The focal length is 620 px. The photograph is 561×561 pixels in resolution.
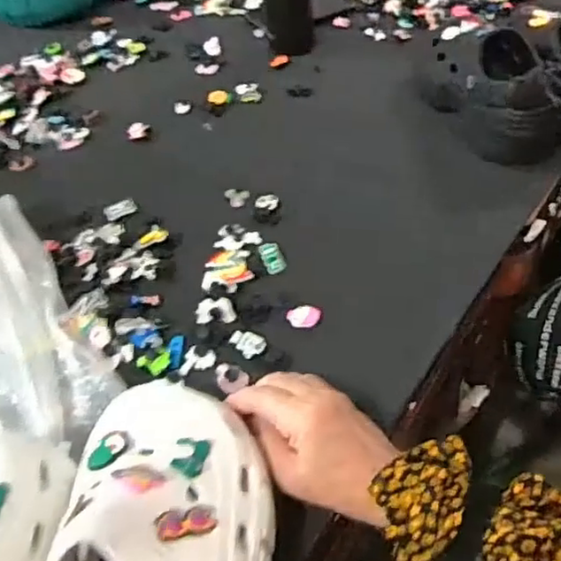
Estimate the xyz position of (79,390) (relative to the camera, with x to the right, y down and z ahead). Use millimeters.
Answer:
(-148, 86, 507)

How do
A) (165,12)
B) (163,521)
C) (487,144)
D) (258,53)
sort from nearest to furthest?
(163,521) → (487,144) → (258,53) → (165,12)

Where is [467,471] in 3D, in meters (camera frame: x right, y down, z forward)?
(0.124, 0.126, 0.392)

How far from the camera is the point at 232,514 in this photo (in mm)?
365

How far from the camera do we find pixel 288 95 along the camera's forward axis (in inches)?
32.85

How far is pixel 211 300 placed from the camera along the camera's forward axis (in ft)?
1.803

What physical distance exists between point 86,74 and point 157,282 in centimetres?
42.1

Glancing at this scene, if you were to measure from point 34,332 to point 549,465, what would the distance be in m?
0.740

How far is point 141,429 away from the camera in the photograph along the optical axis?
398mm

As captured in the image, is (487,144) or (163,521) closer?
(163,521)

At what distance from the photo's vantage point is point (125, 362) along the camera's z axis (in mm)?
541

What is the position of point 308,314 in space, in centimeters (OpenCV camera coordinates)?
(2.8, 3.1, 54.1)

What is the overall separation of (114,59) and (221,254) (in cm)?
44.4

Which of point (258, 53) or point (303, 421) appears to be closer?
point (303, 421)

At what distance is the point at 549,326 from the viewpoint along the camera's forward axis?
0.764 metres

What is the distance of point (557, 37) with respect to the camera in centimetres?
68.9

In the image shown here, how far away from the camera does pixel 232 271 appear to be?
589 millimetres

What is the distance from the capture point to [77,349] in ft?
1.773

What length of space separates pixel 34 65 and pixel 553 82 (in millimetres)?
683

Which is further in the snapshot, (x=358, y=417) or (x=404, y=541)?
(x=358, y=417)

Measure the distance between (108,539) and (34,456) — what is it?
0.108 metres

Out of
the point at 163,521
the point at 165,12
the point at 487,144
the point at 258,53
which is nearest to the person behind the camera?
the point at 163,521

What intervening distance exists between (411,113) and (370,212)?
0.134 meters
